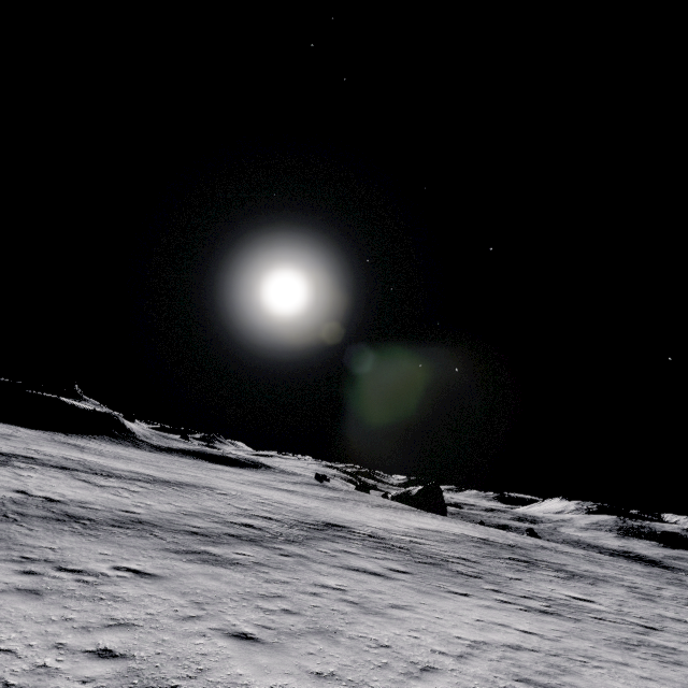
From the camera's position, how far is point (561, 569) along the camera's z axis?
25.4 m

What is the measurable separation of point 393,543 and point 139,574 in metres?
16.7

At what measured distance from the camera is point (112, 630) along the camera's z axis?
5.94 metres

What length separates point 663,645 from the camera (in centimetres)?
1185

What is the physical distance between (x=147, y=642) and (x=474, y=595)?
40.7 feet

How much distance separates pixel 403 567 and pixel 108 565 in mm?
12147

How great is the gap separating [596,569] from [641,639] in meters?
22.3

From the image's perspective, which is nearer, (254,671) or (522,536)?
(254,671)

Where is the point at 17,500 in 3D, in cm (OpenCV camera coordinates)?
(-1295, 621, 1366)

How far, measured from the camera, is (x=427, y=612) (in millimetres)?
10281

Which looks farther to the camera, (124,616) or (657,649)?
(657,649)

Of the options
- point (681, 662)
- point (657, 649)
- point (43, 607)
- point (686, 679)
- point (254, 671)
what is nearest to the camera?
point (254, 671)

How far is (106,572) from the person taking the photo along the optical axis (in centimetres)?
849

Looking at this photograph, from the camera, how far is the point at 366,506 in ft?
141

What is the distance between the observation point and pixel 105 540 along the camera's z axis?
36.3 feet

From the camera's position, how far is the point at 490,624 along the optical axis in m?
10.4

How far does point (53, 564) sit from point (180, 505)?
1190 centimetres

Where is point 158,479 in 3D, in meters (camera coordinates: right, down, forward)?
(-15.13, 11.09, 28.06)

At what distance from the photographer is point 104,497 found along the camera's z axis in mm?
17547

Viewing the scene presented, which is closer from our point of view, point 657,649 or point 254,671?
point 254,671

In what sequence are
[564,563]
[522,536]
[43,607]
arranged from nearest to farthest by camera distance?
1. [43,607]
2. [564,563]
3. [522,536]

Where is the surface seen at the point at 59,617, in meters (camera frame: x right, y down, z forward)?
(-4.99, 4.80, 6.03)

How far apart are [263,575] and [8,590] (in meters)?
6.16
